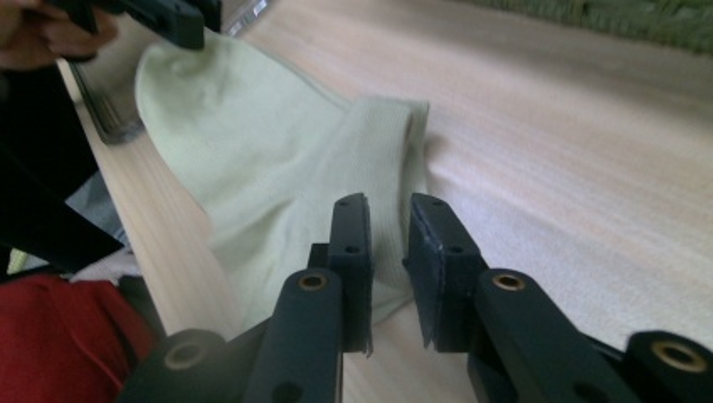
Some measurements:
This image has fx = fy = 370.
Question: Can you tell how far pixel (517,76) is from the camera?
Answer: Around 14.0cm

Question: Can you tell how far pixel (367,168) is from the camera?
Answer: Around 12.1cm

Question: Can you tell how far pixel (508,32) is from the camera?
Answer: Around 15.1cm

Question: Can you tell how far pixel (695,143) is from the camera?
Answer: Around 10.4cm

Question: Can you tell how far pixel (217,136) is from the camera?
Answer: Around 18.2cm

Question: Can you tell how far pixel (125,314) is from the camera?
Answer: Around 25.8cm

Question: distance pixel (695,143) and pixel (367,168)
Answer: Around 9.5cm

